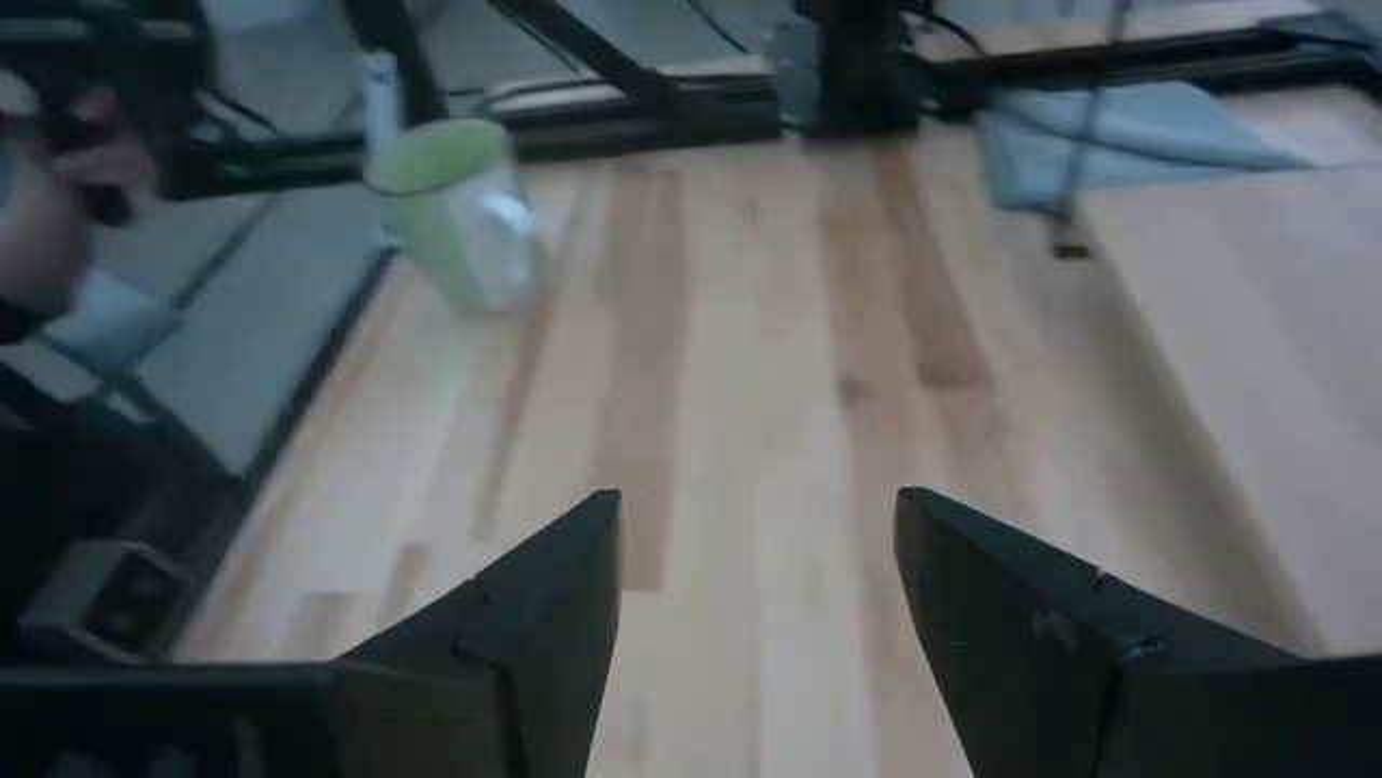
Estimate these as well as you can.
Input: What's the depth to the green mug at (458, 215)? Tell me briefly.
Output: Its depth is about 39.8 centimeters.
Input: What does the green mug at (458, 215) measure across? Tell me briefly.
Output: Looks like 7.8 centimeters.
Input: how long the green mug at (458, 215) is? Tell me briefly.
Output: About 12.2 centimeters.
